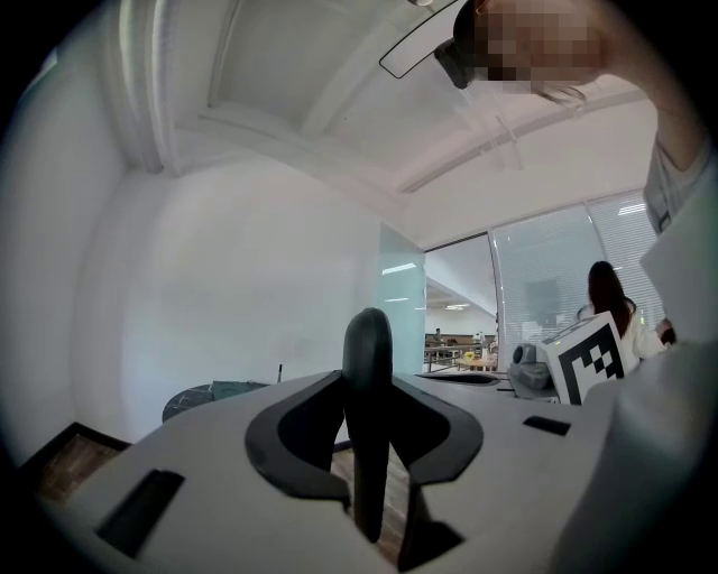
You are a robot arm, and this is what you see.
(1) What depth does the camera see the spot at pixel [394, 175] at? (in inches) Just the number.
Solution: 88.0
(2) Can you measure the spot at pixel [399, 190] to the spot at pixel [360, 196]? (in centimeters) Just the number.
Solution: 73.7
